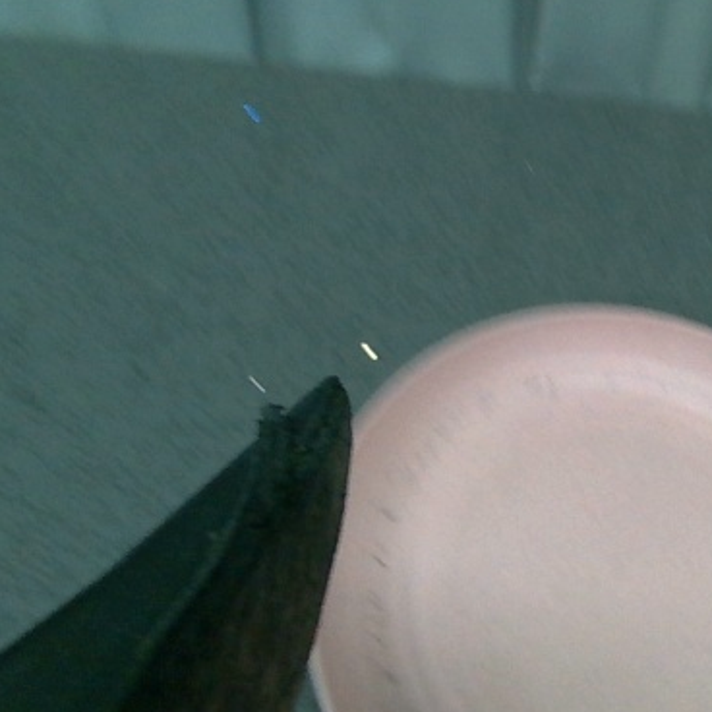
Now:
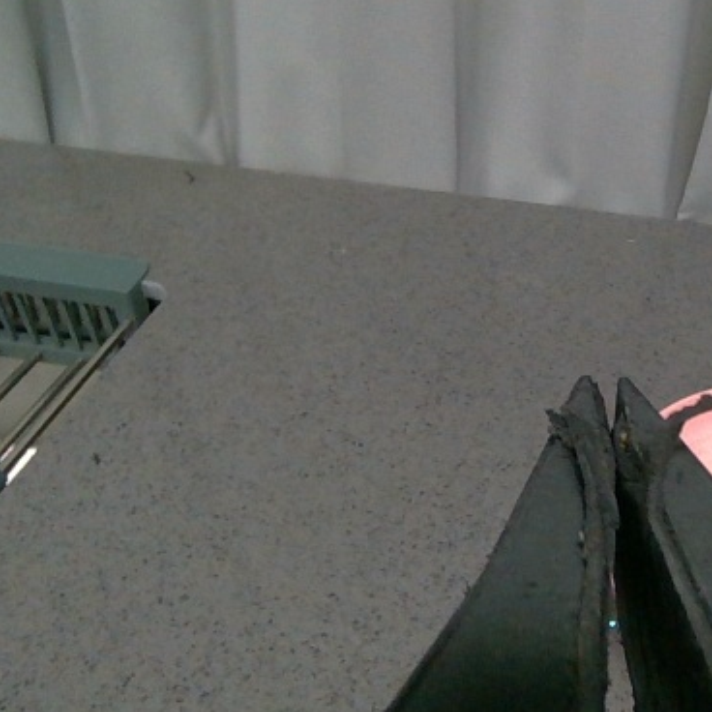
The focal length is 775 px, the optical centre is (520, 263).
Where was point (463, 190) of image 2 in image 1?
[263, 52]
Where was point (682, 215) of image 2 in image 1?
[535, 82]
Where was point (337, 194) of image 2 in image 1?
[99, 64]
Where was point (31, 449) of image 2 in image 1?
out of view
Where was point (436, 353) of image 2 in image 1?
[174, 272]
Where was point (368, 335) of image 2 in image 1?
[89, 251]
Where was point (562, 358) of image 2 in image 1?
[341, 276]
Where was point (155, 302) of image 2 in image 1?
out of view
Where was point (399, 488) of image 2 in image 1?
[74, 467]
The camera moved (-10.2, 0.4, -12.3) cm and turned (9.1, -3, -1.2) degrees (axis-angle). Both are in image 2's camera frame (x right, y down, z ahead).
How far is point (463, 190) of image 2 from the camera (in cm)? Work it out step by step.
Same point in image 1: (263, 52)
Lens distortion: small
Corrected for the turn = (263, 52) rotated by (-9.1, 3, 1.2) degrees = (317, 177)
Parallax in x = 317 − 463 = -146 px
Pixels from centre = 317 − 520 = -203 px
Depth = (focal length × move right − pixels from centre × move ahead) / parallax = (775 × (-10.2) − (-203) × (-12.3)) / (-146) = (-7905 − 2496.9) / (-146) = -10401.9 / (-146) = 71.2 cm
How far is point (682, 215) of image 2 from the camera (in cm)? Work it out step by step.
Same point in image 1: (535, 82)
Lens distortion: small
Corrected for the turn = (535, 82) rotated by (-9.1, 3, 1.2) degrees = (577, 209)
Parallax in x = 577 − 682 = -105 px
Pixels from centre = 577 − 520 = 57 px
Depth = (focal length × move right − pixels from centre × move ahead) / parallax = (775 × (-10.2) − 57 × (-12.3)) / (-105) = (-7905 − (-701.1)) / (-105) = -7203.9 / (-105) = 68.6 cm
